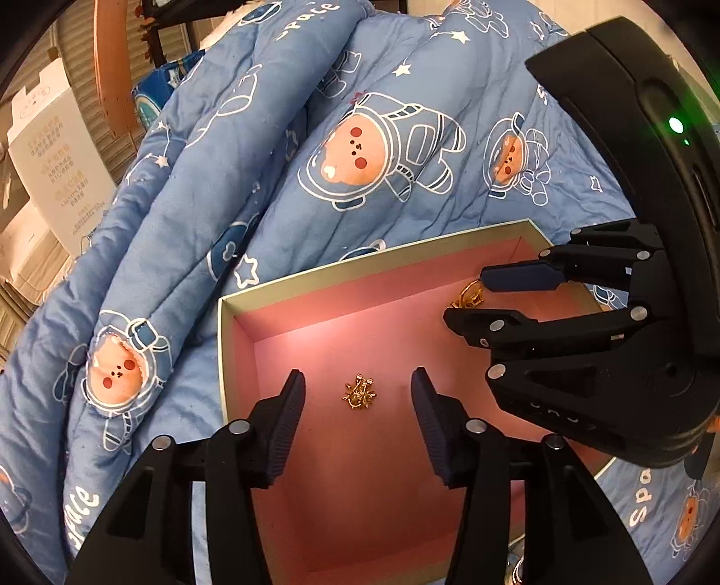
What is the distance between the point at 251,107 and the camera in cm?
12.4

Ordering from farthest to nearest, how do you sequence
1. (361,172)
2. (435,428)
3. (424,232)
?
1. (424,232)
2. (361,172)
3. (435,428)

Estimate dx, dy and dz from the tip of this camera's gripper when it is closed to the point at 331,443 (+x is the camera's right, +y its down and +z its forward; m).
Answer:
(-0.015, 0.040, 0.002)

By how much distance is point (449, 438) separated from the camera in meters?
0.07

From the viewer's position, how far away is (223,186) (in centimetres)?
13.2

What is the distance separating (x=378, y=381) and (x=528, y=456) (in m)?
0.10

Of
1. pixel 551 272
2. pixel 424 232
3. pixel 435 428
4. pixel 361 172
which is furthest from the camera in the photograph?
pixel 424 232

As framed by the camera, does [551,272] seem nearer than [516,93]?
Yes

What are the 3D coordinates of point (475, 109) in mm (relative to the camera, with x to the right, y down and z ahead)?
(85, -141, 152)

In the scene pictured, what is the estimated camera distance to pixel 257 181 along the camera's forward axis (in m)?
0.15

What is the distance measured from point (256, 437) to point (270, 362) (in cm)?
9.0

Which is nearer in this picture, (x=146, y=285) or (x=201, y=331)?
(x=146, y=285)

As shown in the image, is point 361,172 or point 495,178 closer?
point 361,172

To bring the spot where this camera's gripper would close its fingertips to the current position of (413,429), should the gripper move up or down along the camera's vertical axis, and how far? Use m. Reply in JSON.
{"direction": "down", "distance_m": 0.033}

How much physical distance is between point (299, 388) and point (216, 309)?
0.335 ft

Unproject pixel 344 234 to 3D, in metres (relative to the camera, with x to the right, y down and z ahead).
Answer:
(-0.010, -0.045, 0.175)

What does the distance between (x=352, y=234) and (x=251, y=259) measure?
6.8cm

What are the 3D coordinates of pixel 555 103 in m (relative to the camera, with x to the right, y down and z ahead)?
(0.204, -0.208, 0.175)

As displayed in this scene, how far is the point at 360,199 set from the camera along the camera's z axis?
16.3 cm

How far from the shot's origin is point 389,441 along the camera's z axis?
0.433 feet

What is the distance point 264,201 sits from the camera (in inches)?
6.52

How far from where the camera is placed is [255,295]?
0.446 ft

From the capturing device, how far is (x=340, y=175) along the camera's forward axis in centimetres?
15.1

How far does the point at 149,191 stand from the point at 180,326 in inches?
4.58

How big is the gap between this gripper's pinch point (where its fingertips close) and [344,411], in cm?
2.9

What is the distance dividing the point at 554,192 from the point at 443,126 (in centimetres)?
15.9

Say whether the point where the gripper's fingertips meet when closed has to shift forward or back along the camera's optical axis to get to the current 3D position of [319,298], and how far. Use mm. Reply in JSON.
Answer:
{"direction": "forward", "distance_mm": 23}
